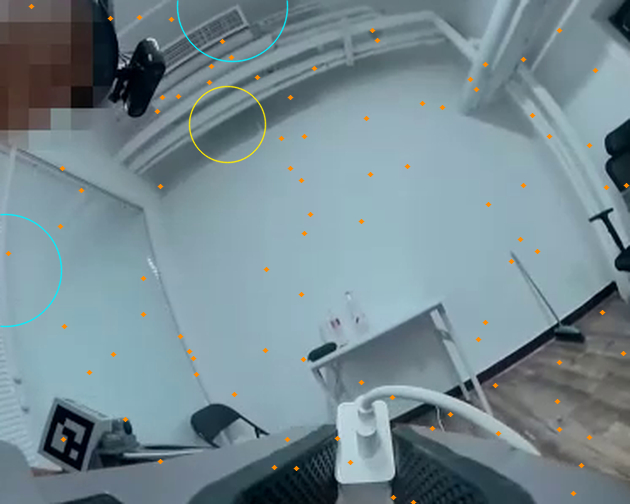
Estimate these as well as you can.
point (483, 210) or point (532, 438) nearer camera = point (532, 438)
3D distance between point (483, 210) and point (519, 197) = 0.38 metres
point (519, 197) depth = 1.72 metres
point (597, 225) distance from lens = 1.26 metres
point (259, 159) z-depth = 2.25 metres
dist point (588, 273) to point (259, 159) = 3.05 metres
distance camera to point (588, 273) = 1.42 metres
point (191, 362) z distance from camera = 1.71 metres
